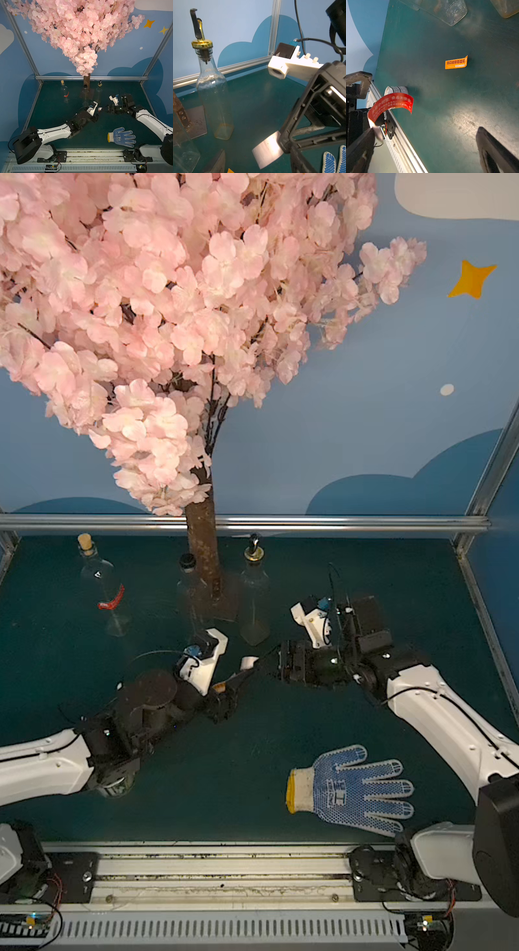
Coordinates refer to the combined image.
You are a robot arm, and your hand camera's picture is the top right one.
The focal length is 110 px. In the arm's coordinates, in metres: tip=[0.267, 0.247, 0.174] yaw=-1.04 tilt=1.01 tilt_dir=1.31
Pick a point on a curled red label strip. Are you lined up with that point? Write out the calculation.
Curled red label strip: pixel (391, 106)
Spot straight below the gripper: (491, 114)
Offset right in the image ≈ -0.043 m
Offset up in the image ≈ 0.020 m
Image right, in the arm's axes = (cos(yaw), sin(yaw)) = (cos(-1.04), sin(-1.04)) = (0.506, -0.862)
Image up, in the arm's axes = (-sin(yaw), cos(yaw)) = (0.862, 0.506)
Move = offset right × image right + offset up × image up = -0.043 × (0.506, -0.862) + 0.020 × (0.862, 0.506) = (-0.005, 0.047) m
Goal = tip + move = (0.267, 0.247) + (-0.005, 0.047) = (0.262, 0.294) m
Distance to move = √((-0.005)² + 0.047²) = 0.047 m
Lined up (within 0.02 m)? 0.047 ≥ 0.02, so no
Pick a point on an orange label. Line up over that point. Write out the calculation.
Orange label: pixel (456, 62)
Spot straight below the gripper: (491, 114)
Offset right in the image ≈ -0.063 m
Offset up in the image ≈ 0.106 m
Image right, in the arm's axes = (cos(yaw), sin(yaw)) = (cos(-1.04), sin(-1.04)) = (0.506, -0.862)
Image up, in the arm's axes = (-sin(yaw), cos(yaw)) = (0.862, 0.506)
Move = offset right × image right + offset up × image up = -0.063 × (0.506, -0.862) + 0.106 × (0.862, 0.506) = (0.059, 0.108) m
Goal = tip + move = (0.267, 0.247) + (0.059, 0.108) = (0.326, 0.355) m
Distance to move = √(0.059² + 0.108²) = 0.123 m
Lined up before moving (within 0.02 m)? 0.123 ≥ 0.02, so no
